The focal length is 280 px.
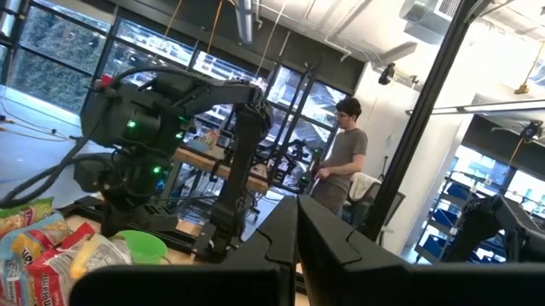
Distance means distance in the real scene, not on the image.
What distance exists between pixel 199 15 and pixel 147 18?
0.758 metres

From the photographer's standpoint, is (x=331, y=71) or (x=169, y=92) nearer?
(x=169, y=92)

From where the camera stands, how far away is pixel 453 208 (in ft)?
12.959

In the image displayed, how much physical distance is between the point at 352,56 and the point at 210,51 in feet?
7.244

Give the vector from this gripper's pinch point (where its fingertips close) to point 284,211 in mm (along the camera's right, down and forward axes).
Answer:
(-7, -2, -23)

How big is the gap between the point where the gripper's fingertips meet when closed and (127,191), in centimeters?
34.3

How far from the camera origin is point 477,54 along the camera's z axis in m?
3.032

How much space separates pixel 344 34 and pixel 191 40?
7.452ft

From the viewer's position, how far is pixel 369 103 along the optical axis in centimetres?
438.9

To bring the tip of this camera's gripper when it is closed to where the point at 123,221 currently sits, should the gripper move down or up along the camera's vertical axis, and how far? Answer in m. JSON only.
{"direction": "down", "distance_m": 0.078}

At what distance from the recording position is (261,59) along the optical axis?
4.267 metres

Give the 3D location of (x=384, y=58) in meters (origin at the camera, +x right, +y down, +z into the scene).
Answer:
(1.605, -1.424, 4.000)

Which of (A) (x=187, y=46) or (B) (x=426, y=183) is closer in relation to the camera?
(B) (x=426, y=183)

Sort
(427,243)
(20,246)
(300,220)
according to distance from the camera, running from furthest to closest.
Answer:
(427,243) → (20,246) → (300,220)

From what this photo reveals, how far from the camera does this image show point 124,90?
324mm

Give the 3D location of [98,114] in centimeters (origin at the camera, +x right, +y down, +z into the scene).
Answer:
(-20.5, -4.8, 31.9)

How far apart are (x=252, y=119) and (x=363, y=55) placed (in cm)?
410.3

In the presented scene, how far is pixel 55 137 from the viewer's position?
3.515m

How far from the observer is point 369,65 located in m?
4.341

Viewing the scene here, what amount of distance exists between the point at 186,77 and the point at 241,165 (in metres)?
0.312

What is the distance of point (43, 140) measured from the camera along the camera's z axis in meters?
3.278

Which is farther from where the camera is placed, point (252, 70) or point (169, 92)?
point (252, 70)

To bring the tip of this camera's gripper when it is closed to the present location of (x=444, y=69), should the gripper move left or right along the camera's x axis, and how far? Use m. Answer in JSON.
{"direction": "right", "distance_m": 0.417}

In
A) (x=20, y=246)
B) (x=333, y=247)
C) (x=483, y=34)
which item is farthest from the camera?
(x=483, y=34)

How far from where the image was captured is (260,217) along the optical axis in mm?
3738

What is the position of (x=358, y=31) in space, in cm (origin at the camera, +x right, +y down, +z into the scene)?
(116.7, -171.2, 378.5)

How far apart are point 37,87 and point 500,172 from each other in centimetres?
704.2
